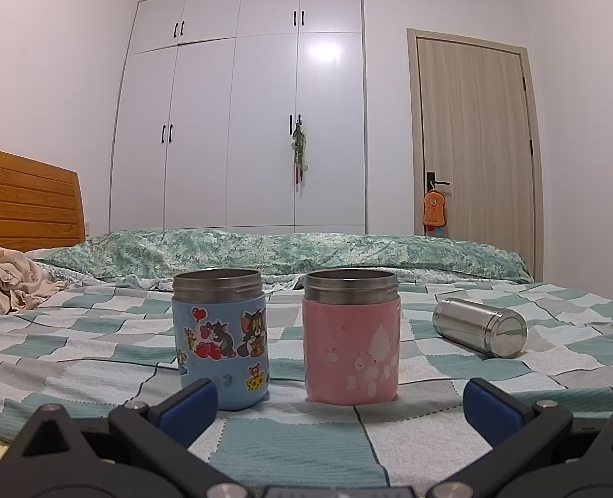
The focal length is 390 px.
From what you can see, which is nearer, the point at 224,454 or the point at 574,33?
the point at 224,454

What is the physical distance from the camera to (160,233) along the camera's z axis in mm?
1379

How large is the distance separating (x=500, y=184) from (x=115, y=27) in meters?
2.888

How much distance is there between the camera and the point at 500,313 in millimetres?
426

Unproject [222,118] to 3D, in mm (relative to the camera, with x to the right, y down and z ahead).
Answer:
(-556, -851, 2381)

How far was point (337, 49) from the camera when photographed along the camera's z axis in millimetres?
2337

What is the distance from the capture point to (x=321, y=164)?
2.351 metres

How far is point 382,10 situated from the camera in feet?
7.608

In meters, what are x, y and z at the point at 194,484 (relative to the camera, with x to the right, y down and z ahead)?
(-0.022, 0.043, 0.061)

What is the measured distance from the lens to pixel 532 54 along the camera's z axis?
88.54 inches

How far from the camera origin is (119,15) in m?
2.191

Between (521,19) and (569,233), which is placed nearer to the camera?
(569,233)

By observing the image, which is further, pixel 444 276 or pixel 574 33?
pixel 574 33

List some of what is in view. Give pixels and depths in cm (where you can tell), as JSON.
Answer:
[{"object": "blue cartoon cup", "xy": [220, 339], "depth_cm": 29.1}, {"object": "rolled green quilt", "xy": [292, 251], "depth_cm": 122.0}, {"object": "pink cup", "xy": [352, 337], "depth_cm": 28.4}, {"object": "bare steel cup", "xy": [481, 327], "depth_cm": 43.9}, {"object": "checked bedspread", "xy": [85, 355]}]

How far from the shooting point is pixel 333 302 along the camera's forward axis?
0.292 m

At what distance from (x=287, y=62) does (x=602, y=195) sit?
2.091m

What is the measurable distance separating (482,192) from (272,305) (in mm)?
1964

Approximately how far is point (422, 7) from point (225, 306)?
283.3 centimetres
